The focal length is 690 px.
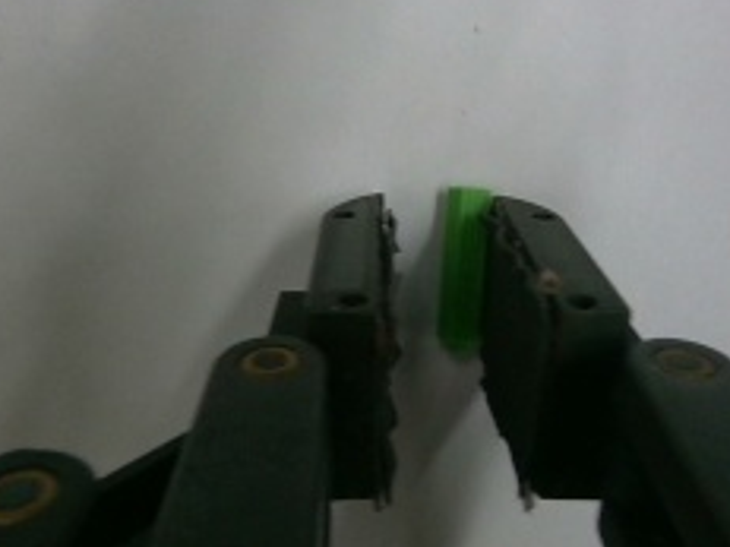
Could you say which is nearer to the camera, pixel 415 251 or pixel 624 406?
pixel 624 406

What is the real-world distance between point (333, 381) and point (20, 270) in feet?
0.200

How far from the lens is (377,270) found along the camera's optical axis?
8.0 cm

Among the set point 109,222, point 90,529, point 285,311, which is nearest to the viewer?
point 90,529

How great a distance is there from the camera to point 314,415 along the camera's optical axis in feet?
0.207

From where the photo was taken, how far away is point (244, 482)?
5.5 cm

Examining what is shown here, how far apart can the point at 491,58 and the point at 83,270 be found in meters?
0.073

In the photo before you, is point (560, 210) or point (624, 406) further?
point (560, 210)

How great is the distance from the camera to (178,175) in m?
0.107

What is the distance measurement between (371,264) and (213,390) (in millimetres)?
25

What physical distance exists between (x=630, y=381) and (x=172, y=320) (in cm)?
7.0

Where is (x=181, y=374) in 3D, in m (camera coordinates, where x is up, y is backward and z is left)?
(-0.016, -0.110, 0.029)

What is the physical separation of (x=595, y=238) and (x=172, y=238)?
0.222ft

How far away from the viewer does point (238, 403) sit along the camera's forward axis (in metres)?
0.065

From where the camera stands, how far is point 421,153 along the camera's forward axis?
0.108m

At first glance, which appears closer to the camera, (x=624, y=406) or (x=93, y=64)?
(x=624, y=406)

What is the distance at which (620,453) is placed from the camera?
0.224ft

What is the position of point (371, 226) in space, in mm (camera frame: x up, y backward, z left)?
(6, -89, -1)

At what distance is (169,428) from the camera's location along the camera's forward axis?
11.1 centimetres

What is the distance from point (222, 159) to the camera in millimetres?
107

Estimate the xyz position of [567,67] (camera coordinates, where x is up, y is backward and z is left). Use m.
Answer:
(0.033, -0.107, -0.032)

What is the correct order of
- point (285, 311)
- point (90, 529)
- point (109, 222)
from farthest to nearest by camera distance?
point (109, 222), point (285, 311), point (90, 529)

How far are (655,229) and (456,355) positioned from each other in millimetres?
38
